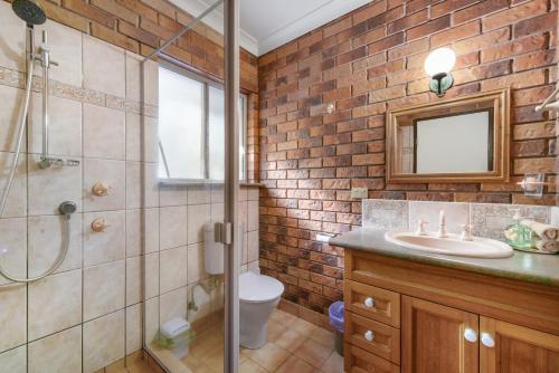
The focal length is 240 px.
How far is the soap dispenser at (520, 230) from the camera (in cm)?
115.9
